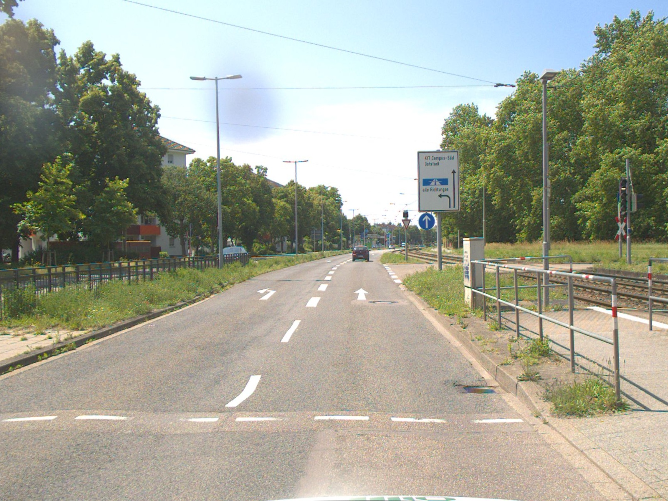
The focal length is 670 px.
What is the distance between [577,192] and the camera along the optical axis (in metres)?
74.9

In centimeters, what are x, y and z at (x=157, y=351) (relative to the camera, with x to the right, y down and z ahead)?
(-251, 138, 976)

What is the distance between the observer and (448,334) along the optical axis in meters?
11.7

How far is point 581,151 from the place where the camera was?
254ft

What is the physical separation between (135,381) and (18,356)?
7.07 feet

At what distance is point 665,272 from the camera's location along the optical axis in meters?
23.2

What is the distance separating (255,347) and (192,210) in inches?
2658

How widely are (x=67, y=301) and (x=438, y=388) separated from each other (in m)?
7.75

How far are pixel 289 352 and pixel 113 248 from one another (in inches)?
1907

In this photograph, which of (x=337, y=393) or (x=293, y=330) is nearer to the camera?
(x=337, y=393)

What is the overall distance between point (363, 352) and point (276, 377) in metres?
2.13

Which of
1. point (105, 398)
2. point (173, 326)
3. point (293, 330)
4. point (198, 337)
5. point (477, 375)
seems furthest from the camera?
point (173, 326)

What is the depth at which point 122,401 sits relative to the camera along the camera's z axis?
677 centimetres

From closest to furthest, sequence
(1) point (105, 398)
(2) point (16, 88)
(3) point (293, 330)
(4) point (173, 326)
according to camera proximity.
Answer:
(1) point (105, 398) < (3) point (293, 330) < (4) point (173, 326) < (2) point (16, 88)

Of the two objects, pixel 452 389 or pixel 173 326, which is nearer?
pixel 452 389

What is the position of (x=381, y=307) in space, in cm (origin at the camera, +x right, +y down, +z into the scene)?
(115, 132, 1638)

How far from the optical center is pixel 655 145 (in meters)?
70.2

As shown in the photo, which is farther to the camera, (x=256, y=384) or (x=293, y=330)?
(x=293, y=330)

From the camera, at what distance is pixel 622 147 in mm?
68789

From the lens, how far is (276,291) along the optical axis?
871 inches

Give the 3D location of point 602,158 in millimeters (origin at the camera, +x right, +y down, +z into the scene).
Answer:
(30279, -9919, 74689)

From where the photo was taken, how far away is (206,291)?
20.2m

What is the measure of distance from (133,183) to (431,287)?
4231cm
